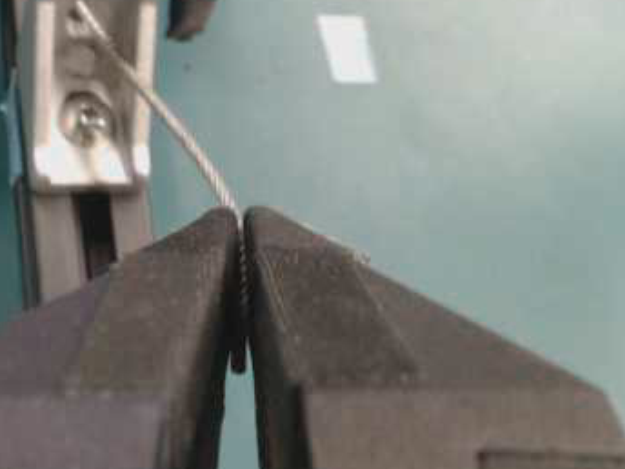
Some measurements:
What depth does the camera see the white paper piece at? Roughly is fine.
Around 26 centimeters.

